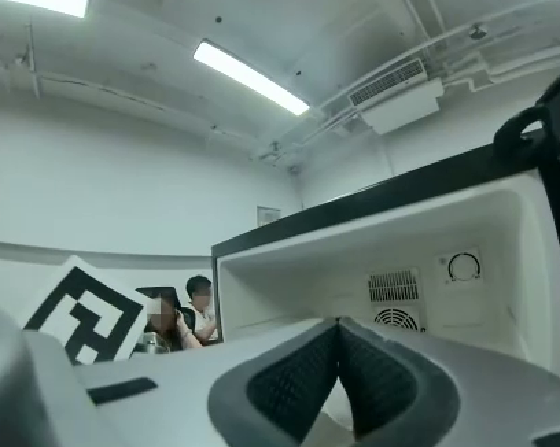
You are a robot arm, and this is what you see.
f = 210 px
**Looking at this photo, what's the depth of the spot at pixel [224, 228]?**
Approximately 273 cm

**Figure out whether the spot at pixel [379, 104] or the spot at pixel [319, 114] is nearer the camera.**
The spot at pixel [379, 104]

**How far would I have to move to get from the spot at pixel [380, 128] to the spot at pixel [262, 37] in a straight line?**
Approximately 172 cm

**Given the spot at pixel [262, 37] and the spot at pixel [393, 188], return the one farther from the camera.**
The spot at pixel [262, 37]

